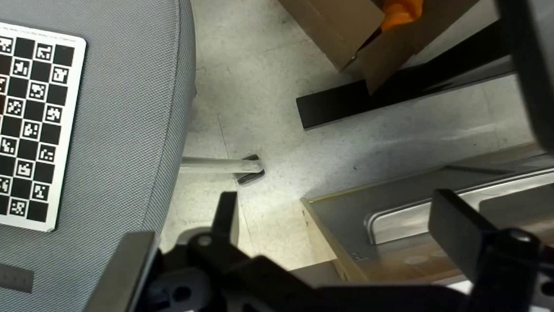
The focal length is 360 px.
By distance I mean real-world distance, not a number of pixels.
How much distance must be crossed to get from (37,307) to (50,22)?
304mm

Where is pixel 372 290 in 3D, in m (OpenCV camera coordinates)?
(0.024, 0.034, 0.089)

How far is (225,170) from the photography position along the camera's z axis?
0.75 m

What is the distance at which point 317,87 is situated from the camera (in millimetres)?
847

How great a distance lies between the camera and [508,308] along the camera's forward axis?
2.93 inches

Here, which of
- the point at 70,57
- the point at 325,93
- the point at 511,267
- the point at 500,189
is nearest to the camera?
the point at 511,267

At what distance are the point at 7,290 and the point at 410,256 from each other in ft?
1.38

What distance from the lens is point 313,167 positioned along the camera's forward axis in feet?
2.80

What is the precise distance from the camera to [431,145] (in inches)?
33.55

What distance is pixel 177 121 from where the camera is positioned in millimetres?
376

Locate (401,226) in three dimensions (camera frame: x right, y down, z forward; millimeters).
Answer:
(141, 80, 400)

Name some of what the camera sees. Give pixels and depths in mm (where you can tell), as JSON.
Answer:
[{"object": "cardboard box", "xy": [331, 26]}, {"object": "grey chair seat", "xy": [126, 108], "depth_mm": 362}, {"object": "black-and-white patterned board", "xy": [31, 130], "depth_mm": 362}]

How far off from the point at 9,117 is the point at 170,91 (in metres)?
0.16

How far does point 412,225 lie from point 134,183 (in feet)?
1.01

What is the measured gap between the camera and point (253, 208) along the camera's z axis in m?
0.86

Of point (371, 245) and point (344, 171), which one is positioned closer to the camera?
point (371, 245)

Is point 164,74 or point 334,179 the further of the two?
point 334,179

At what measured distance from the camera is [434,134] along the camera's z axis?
852 mm
